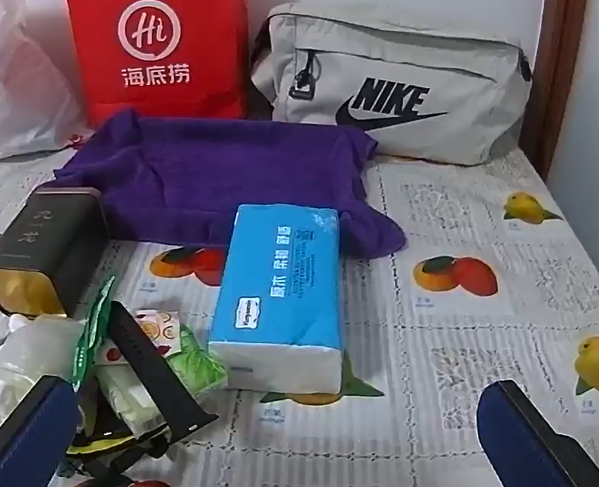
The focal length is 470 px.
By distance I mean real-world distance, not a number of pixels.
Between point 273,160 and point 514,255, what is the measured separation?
30.4 centimetres

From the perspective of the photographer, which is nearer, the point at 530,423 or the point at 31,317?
the point at 530,423

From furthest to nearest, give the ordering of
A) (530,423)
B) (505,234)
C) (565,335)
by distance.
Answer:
(505,234), (565,335), (530,423)

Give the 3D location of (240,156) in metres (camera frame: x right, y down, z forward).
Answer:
(-0.074, -0.109, 0.580)

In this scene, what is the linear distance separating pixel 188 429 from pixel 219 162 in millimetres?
384

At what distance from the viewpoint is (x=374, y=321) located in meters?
0.383

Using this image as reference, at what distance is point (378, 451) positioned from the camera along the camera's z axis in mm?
291

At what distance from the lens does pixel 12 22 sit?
48.0cm

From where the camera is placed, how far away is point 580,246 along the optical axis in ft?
1.538

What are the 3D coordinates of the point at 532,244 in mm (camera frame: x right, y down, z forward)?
(253, 1, 468)

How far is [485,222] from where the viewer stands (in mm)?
495

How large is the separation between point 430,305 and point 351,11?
0.387 metres

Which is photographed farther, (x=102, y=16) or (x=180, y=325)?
(x=102, y=16)

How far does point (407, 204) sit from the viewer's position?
0.518m

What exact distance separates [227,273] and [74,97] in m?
0.454

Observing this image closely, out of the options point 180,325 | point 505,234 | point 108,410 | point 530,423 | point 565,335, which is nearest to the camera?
point 530,423

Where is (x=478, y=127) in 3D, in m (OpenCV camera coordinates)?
(0.232, -0.149, 0.567)

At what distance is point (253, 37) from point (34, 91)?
329 millimetres

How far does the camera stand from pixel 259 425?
305 mm

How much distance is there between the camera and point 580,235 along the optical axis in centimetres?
66.3

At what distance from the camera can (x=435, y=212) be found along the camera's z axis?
50.9cm

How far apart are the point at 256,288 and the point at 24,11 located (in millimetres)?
516

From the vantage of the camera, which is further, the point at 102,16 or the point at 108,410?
the point at 102,16
